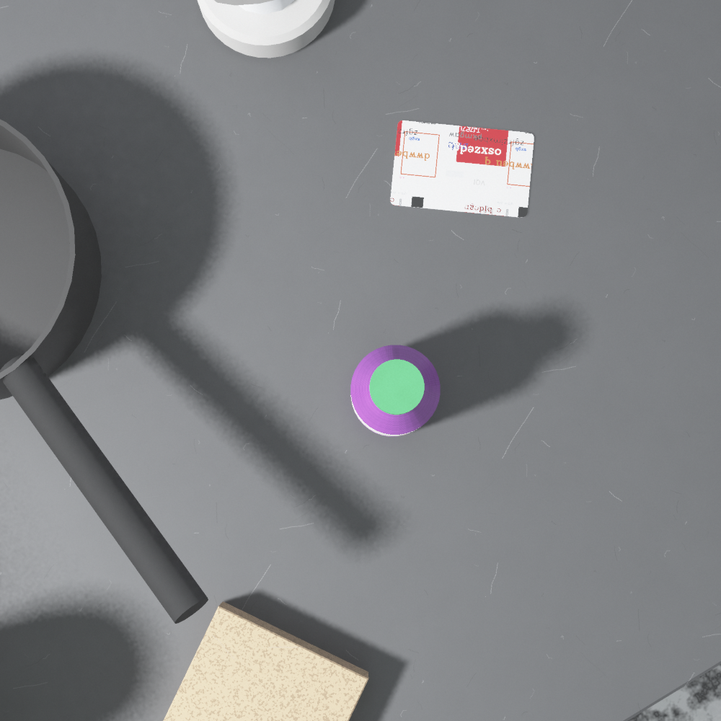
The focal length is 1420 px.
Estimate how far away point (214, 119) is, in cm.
89.1
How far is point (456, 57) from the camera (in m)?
0.894
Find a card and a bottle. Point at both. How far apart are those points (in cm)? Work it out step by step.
Card: at (462, 169), depth ≈ 88.8 cm
Bottle: at (394, 390), depth ≈ 77.5 cm
Difference across the image ≈ 14.4 cm
Depth difference = 88.8 - 77.5 = 11.3 cm
Total distance = √(difference across the image² + depth difference²) = √(14.4² + 11.3²) = 18.3 cm
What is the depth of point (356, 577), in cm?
87.1
